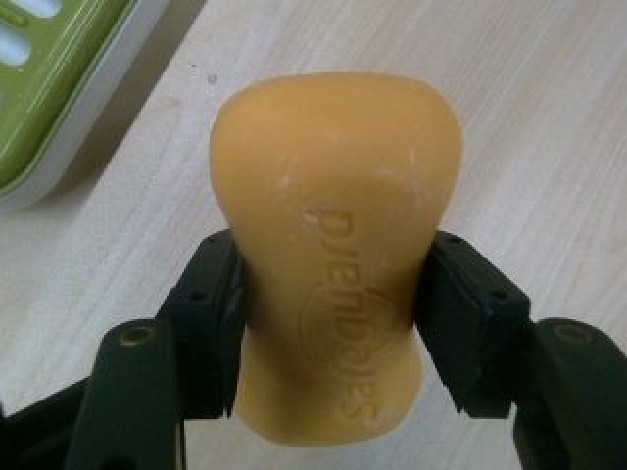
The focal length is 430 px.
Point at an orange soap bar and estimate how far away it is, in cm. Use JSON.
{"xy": [334, 143], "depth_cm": 7.0}
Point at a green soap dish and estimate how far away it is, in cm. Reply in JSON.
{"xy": [0, 71], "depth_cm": 12.7}
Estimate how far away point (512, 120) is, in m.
0.162
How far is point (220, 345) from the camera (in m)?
0.071
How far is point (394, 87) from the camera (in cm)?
7.6
